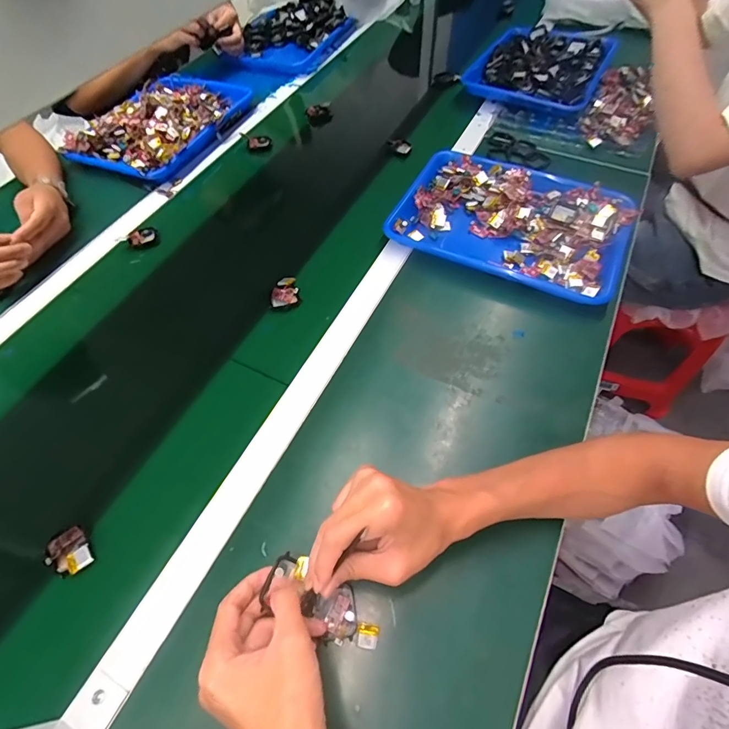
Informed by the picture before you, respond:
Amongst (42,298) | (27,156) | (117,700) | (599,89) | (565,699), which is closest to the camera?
(117,700)

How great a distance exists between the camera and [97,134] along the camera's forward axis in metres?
0.787

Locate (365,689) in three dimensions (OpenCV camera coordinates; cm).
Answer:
(0.1, 27.4, 35.7)

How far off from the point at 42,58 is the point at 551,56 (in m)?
1.080

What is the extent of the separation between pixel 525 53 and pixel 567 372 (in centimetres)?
76.2

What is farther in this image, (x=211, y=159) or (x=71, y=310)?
(x=211, y=159)

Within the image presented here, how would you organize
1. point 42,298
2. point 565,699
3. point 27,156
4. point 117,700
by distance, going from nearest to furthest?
point 117,700, point 565,699, point 42,298, point 27,156

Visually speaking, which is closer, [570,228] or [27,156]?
[570,228]

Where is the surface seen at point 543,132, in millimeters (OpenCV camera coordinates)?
(338, -438, 800)

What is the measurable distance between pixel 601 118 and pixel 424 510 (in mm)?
816

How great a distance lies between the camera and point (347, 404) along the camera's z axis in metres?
0.505

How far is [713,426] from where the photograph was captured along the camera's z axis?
1275 mm

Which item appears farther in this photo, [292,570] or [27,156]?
[27,156]

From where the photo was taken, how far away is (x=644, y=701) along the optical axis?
0.326 m

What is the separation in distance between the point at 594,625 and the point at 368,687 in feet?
0.938

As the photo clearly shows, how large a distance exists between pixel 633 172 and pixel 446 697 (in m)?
0.820

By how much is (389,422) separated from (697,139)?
0.665 m

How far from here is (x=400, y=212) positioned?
26.58 inches

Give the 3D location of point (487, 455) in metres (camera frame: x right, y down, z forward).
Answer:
(0.137, 0.102, 0.474)

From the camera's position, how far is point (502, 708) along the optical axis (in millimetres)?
349

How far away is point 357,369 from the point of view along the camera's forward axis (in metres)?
0.511

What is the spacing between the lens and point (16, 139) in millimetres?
737

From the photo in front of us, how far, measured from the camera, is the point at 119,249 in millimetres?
662
